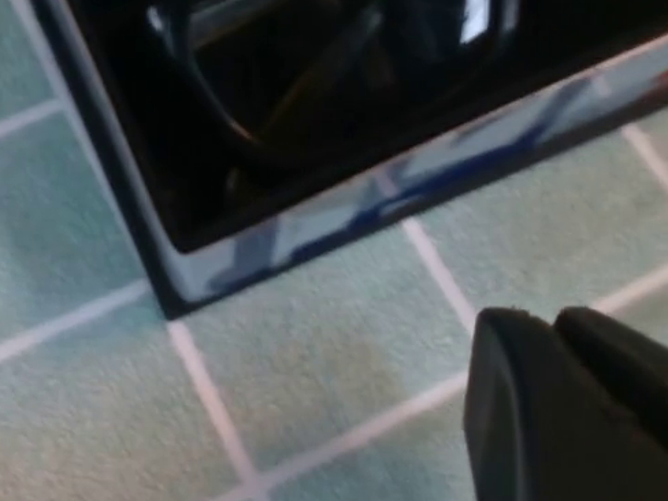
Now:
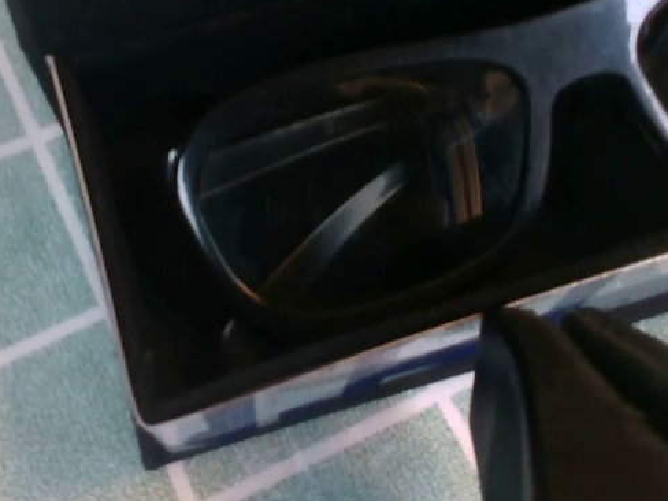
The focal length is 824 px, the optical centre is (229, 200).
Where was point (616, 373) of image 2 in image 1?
on the gripper
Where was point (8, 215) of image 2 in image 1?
out of view
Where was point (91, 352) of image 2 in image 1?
[50, 140]
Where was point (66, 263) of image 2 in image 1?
[23, 58]
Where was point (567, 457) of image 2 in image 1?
on the gripper
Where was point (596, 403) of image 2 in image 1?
on the gripper
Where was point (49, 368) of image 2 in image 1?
[10, 153]
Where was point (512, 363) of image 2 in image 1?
on the gripper
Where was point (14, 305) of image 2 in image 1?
out of view
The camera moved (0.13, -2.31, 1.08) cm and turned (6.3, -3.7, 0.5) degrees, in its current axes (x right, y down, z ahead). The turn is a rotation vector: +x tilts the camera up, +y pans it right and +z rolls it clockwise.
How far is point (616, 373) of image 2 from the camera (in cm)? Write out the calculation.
Match in image 1: it moves with the camera, so can't triangulate
Depth by eye ≈ 9.6 cm
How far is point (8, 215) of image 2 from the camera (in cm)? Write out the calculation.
Match in image 1: out of view, so can't triangulate
Depth by eye ≈ 17.4 cm
